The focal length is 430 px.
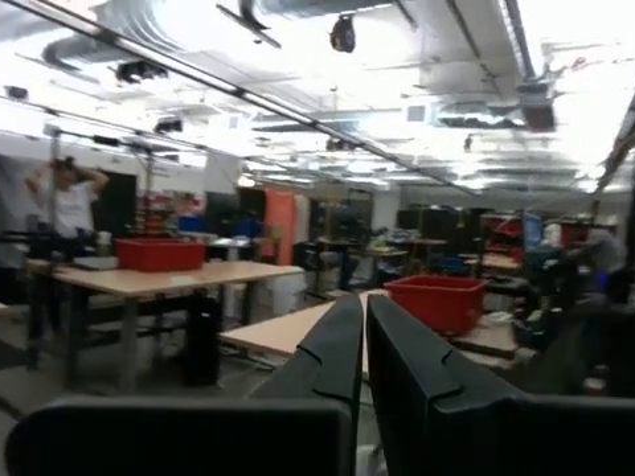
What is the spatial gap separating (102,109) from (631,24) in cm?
532.7

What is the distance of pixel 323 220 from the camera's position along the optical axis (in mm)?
5783

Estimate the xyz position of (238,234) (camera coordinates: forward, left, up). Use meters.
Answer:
(4.705, 0.855, 0.035)

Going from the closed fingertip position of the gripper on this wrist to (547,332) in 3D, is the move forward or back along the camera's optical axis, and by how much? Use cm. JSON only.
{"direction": "forward", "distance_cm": 153.4}

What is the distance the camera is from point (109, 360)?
11.434 feet

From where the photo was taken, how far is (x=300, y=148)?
5847 millimetres

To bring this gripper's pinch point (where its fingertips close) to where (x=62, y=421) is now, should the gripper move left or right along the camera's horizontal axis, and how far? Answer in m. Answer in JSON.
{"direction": "left", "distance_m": 0.034}

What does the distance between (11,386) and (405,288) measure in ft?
9.140

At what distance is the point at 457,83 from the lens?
15.529 ft

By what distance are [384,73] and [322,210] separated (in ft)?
6.460

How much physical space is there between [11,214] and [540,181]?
5663mm

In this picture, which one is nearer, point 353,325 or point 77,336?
point 353,325

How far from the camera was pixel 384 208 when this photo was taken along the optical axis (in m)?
5.710

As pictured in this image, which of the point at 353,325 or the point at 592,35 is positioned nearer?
the point at 353,325

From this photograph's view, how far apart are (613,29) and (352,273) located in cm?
361.5

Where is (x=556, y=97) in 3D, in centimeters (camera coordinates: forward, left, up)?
(412.7, -234.7, 138.4)

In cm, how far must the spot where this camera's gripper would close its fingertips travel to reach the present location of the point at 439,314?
208.0

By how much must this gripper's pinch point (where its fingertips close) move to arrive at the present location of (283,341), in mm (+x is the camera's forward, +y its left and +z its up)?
(1641, 149, -404)

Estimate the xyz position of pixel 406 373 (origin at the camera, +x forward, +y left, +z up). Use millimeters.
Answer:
(68, -14, -22)

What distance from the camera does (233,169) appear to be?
5732 mm

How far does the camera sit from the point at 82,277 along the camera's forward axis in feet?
9.114

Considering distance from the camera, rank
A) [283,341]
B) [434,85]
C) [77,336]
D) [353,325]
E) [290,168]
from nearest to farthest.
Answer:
[353,325], [283,341], [77,336], [434,85], [290,168]

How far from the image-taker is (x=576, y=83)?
397.8 cm

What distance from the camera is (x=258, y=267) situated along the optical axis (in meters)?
3.837

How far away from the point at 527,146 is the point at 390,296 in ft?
13.140

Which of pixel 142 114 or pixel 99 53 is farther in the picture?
pixel 142 114

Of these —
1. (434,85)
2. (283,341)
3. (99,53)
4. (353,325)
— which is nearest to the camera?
(353,325)
